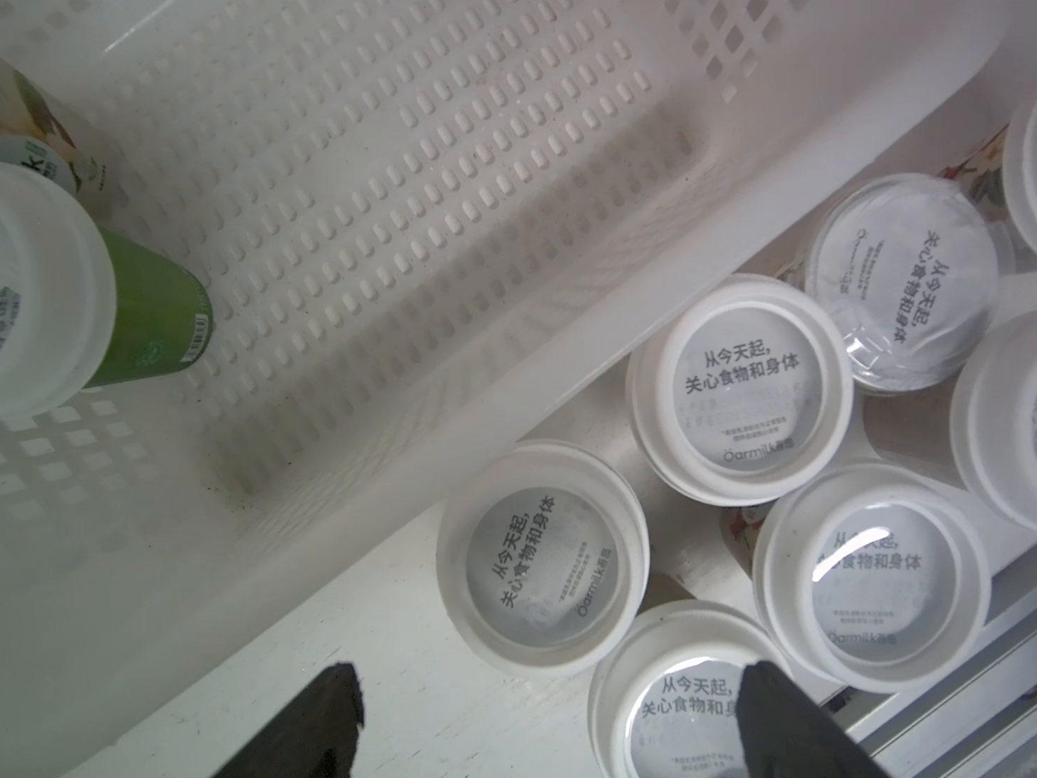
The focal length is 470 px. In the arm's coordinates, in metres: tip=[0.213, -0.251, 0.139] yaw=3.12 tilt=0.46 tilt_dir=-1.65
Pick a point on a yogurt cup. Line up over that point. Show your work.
Yogurt cup: at (544, 544)
Going straight down, the gripper lands at: (548, 574)
Error right in the picture ≈ -0.001 m
Error up in the picture ≈ 0.010 m
Picture right, in the arm's axes = (cos(yaw), sin(yaw)) = (cos(3.12), sin(3.12)) = (-1.000, 0.022)
Picture up, in the arm's axes = (-sin(yaw), cos(yaw)) = (-0.022, -1.000)
Move = error right × picture right + error up × picture up = -0.001 × (-1.000, 0.022) + 0.010 × (-0.022, -1.000) = (0.001, -0.010) m
Target = tip + move = (0.213, -0.251) + (0.001, -0.010) = (0.214, -0.261) m
Length of the move = √(0.001² + (-0.010)²) = 0.010 m
Lined up before moving (within 0.02 m)? 0.010 < 0.02, so yes
